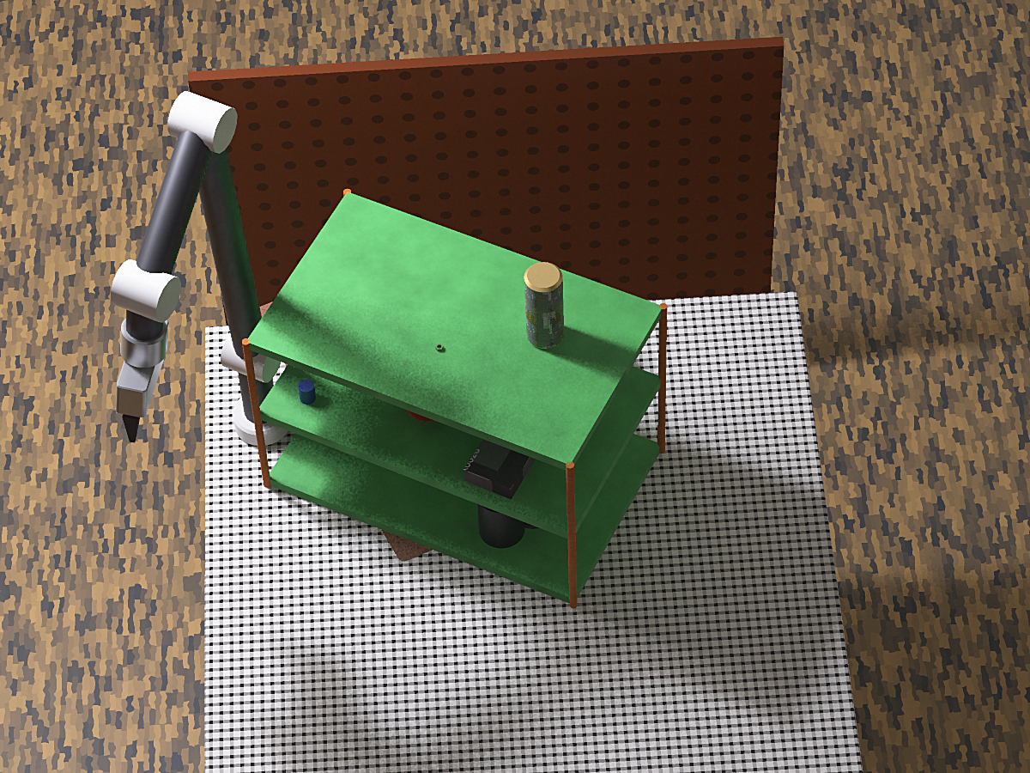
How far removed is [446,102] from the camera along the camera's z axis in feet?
17.240

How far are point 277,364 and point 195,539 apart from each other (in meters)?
0.896

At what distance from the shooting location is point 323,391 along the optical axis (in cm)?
479.5

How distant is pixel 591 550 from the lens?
189.48 inches

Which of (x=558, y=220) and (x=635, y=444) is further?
(x=558, y=220)

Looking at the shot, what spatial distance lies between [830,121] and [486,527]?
171.6cm

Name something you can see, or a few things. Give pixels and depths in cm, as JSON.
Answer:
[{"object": "box", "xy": [497, 469], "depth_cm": 466.6}]

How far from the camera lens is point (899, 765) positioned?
5374 mm

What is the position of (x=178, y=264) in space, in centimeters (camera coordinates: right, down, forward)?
(-61.6, -22.4, 605.4)

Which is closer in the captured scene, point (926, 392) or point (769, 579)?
point (769, 579)

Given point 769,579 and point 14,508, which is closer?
point 769,579

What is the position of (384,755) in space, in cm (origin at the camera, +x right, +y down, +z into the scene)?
(-18.3, 51.8, 463.4)

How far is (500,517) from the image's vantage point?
4.756 metres

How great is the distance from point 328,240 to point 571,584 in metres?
0.606

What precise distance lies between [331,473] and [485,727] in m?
0.489

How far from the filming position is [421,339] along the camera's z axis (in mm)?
4638

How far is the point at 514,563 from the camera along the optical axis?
4.802 metres

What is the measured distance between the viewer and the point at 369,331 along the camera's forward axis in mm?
4650
